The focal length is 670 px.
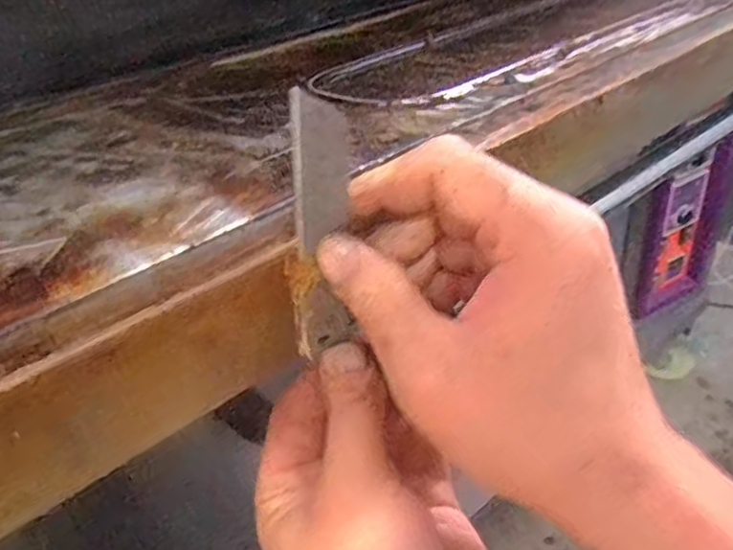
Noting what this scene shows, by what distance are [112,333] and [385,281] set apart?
0.086 meters

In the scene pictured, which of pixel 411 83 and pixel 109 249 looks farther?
pixel 411 83

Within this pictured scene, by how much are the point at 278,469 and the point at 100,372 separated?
9.7 cm

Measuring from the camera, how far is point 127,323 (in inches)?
7.97

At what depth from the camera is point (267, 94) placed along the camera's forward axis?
39.7cm

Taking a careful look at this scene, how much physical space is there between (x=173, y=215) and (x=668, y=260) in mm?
1112

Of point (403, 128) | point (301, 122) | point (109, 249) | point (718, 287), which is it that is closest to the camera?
point (301, 122)

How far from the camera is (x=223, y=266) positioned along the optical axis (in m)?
0.225

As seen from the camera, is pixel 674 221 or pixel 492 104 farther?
pixel 674 221

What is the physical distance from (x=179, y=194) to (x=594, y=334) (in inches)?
6.79

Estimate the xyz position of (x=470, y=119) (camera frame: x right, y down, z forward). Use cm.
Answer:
(5.0, -7.5, 32.6)

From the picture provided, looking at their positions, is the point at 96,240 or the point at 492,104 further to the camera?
the point at 492,104

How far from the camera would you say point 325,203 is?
229 millimetres

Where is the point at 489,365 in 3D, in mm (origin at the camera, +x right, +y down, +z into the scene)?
(36, 26, 197)

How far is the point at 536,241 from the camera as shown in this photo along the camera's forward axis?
19.4 cm

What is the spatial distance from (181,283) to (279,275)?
0.108 ft

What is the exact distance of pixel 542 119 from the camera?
0.317m

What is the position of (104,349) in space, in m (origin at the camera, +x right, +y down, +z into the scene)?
(-0.077, 0.022, 0.197)

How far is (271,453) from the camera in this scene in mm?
272

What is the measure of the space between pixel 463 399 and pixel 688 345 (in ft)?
4.267

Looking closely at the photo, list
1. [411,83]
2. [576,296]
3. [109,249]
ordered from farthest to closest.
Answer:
[411,83] → [109,249] → [576,296]

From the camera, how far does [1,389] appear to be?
0.181 meters

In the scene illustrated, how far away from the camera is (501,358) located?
0.643ft
